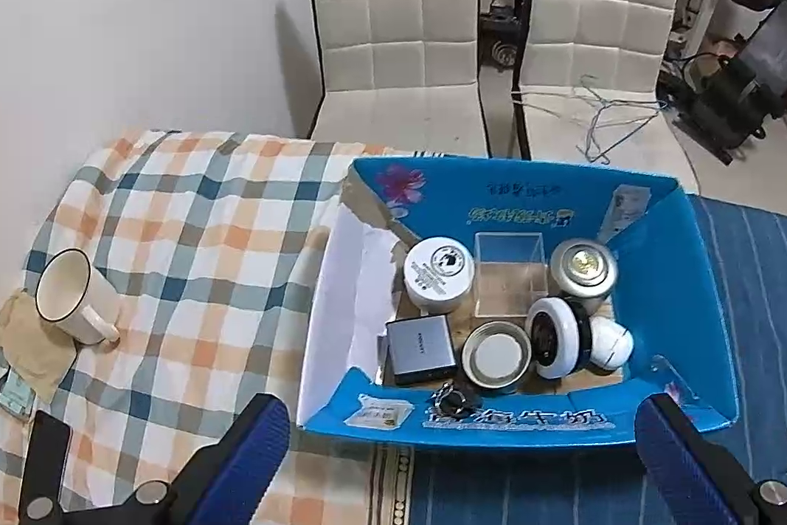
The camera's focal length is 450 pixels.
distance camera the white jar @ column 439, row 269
431 mm

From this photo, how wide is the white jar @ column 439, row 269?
68 mm

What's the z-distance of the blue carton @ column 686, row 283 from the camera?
381 mm

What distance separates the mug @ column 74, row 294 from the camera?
383 mm

